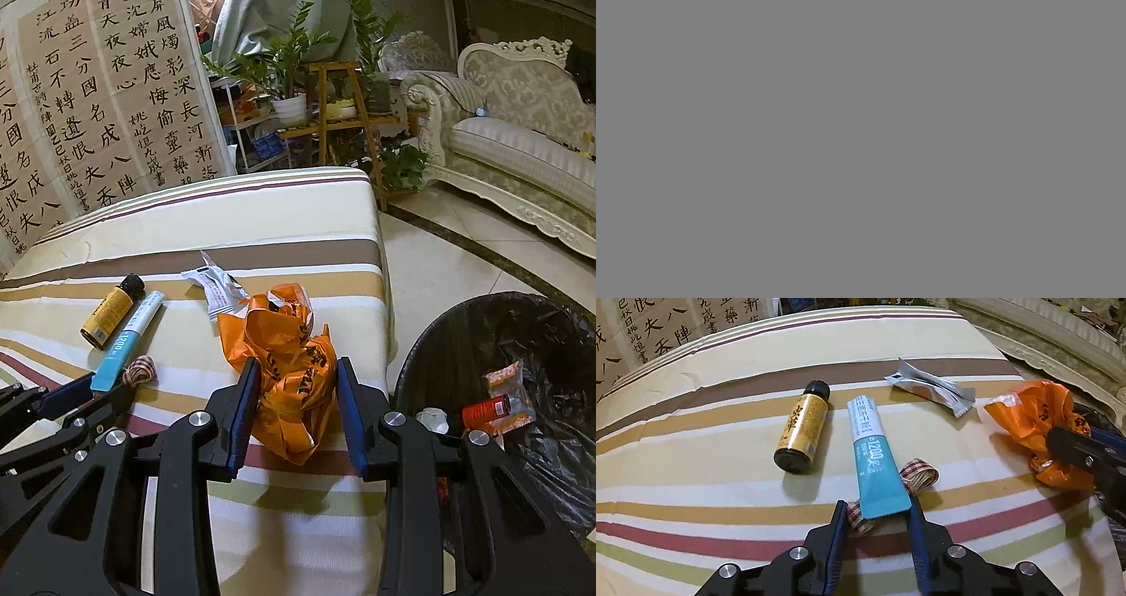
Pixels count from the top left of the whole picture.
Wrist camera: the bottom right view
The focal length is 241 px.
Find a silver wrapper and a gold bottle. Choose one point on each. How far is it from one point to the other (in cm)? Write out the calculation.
Silver wrapper: pixel (933, 389), depth: about 17.0 cm
Gold bottle: pixel (804, 428), depth: about 13.8 cm
Gap in the image plane: about 9.1 cm
Depth gap = 17.0 - 13.8 = 3.2 cm
Total distance = sqrt(gap in the image plane^2 + depth gap^2) = sqrt(9.1^2 + 3.2^2) = 9.6 cm
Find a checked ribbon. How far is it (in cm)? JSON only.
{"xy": [918, 477], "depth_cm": 12.5}
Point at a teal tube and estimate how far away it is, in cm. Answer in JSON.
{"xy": [874, 455], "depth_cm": 12.9}
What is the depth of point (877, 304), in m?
1.197
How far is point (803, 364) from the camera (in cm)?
21.9
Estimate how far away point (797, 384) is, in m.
0.198
